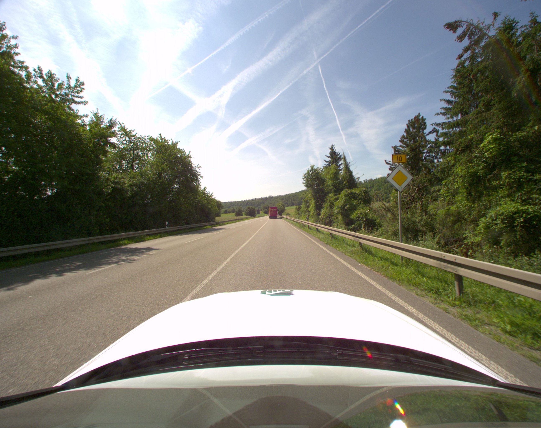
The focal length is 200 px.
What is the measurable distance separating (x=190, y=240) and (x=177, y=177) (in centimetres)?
1714

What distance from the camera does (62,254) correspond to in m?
9.34

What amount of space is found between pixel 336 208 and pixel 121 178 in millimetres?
22129

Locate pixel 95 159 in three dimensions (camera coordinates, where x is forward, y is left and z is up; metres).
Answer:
(11.31, 9.96, 2.92)

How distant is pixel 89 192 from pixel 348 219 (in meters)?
21.4

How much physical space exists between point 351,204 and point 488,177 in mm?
14287

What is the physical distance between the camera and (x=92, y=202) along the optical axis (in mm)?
13301

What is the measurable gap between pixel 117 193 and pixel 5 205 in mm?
8011

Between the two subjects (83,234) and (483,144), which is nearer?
(483,144)

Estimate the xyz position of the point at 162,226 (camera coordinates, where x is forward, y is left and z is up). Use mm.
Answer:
(21703, 11965, -1450)

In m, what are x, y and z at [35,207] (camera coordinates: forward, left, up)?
(10.00, 11.78, 0.24)

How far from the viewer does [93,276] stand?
536cm

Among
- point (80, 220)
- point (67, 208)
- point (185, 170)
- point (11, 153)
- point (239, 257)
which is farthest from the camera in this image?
point (185, 170)

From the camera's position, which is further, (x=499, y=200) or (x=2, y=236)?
(x=2, y=236)

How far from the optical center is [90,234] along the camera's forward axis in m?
13.5

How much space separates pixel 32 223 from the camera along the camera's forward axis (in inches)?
388

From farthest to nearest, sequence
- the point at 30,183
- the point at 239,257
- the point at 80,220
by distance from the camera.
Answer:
the point at 80,220, the point at 30,183, the point at 239,257

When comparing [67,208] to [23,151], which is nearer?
[23,151]

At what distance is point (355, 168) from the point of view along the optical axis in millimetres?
29244

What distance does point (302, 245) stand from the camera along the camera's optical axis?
9639 millimetres

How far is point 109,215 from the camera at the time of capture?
1549 cm

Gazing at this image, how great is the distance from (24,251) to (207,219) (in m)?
28.2

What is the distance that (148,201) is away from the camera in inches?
807
